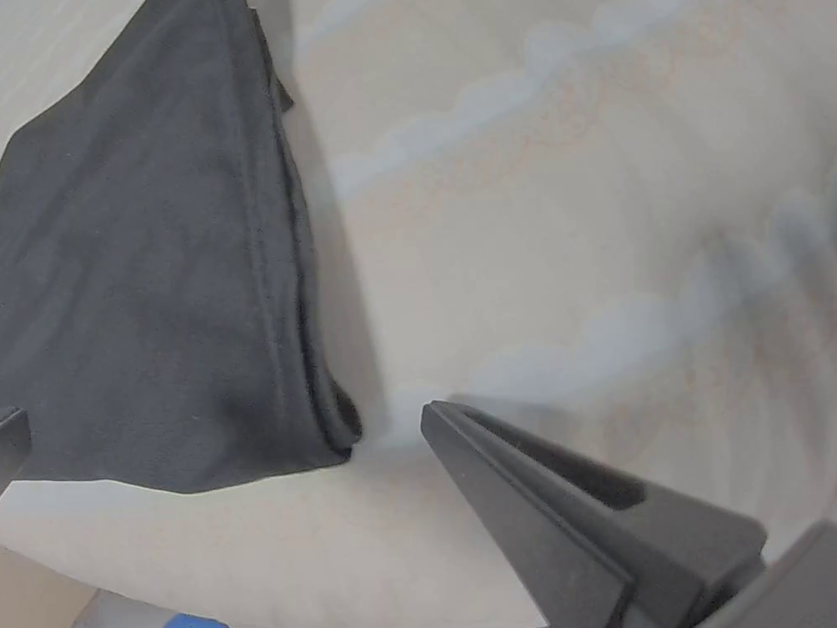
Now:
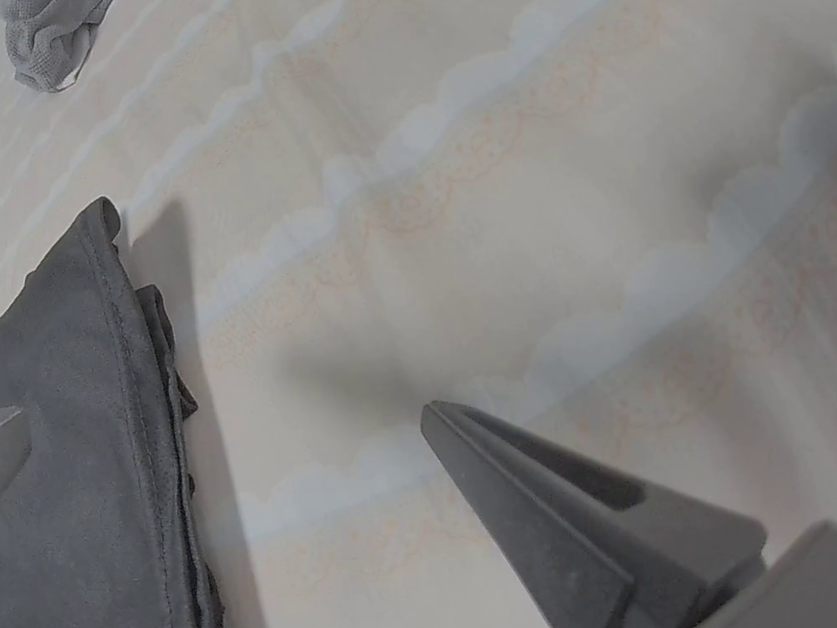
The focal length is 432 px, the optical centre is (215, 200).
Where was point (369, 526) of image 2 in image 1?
[469, 150]
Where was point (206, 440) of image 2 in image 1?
[298, 125]
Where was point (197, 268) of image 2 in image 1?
[297, 7]
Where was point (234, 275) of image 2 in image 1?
[336, 3]
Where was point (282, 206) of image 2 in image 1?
out of view
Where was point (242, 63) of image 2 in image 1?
out of view
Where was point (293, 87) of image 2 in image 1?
out of view
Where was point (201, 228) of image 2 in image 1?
out of view
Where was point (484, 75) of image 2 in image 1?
out of view
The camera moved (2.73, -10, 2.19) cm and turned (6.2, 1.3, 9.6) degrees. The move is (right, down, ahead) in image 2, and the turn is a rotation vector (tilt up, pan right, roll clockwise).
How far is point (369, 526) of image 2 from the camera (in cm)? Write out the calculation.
In image 1: (469, 150)
Lens distortion: too large to triangulate
Depth ≈ 9.4 cm
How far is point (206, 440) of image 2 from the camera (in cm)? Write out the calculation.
In image 1: (298, 125)
Lens distortion: too large to triangulate
Depth ≈ 14.1 cm
